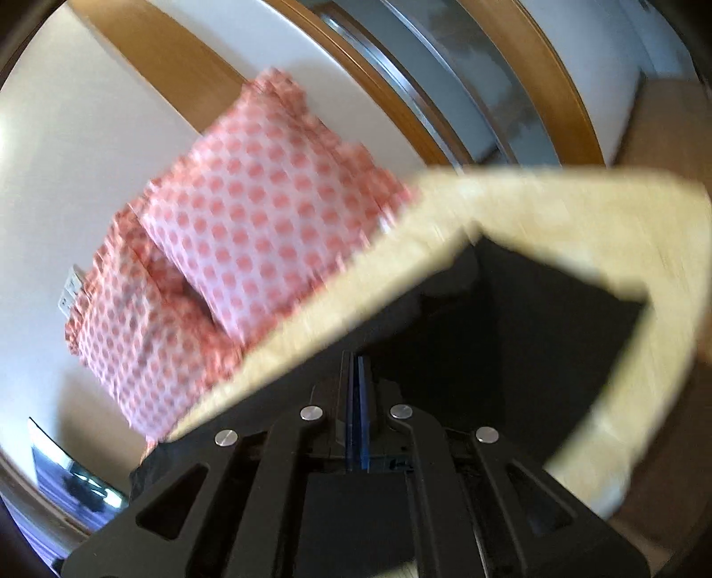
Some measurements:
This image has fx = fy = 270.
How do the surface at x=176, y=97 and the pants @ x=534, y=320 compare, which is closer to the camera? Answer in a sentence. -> Weighing the surface at x=176, y=97 against the pants @ x=534, y=320 for camera distance, the nearer is the pants @ x=534, y=320.
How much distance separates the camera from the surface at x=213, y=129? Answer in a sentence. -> The surface at x=213, y=129 is at a depth of 40.6 cm.
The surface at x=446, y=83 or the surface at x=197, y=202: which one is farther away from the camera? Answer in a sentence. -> Of the surface at x=446, y=83 and the surface at x=197, y=202, the camera is farther from the surface at x=446, y=83.
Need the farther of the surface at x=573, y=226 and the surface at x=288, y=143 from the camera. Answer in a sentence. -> Of the surface at x=573, y=226 and the surface at x=288, y=143, the one sitting further away is the surface at x=288, y=143.
